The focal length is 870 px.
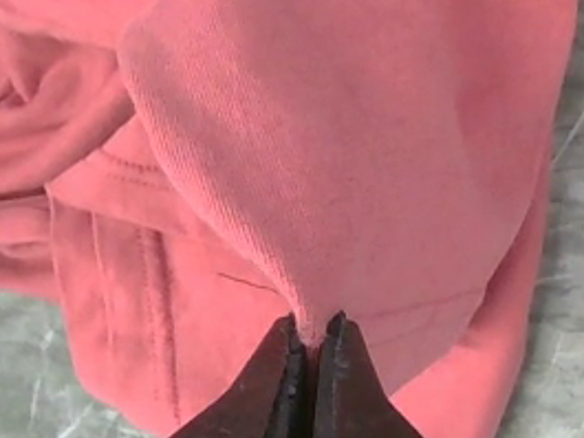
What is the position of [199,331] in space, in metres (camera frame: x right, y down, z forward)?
(-0.031, 0.038, 0.297)

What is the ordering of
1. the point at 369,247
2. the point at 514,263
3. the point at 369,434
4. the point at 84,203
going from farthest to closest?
the point at 84,203
the point at 514,263
the point at 369,247
the point at 369,434

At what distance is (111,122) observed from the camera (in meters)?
0.29

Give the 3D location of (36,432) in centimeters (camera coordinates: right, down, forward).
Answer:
(-10.5, 8.9, 36.4)

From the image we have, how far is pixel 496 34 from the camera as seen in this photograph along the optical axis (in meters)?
0.22

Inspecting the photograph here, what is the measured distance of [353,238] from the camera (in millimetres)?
165

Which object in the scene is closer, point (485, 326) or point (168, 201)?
point (485, 326)

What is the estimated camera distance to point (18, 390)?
36.0 centimetres

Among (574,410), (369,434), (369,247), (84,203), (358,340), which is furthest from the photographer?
(84,203)

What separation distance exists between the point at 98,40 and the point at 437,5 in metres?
0.12

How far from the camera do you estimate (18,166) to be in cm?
30.5

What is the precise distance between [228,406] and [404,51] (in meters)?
0.11

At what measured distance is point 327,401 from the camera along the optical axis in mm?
104

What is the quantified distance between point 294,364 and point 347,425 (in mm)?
25

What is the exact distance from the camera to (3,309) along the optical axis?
0.35 m

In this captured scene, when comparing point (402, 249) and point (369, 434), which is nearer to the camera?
point (369, 434)

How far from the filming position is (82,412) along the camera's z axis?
0.35m

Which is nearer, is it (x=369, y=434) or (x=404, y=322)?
(x=369, y=434)

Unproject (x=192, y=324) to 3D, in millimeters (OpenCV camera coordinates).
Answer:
(-33, 36, 297)

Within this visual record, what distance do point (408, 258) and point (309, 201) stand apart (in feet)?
0.11

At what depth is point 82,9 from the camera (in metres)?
0.27

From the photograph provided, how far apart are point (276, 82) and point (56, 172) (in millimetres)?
157

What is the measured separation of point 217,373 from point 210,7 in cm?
16.4
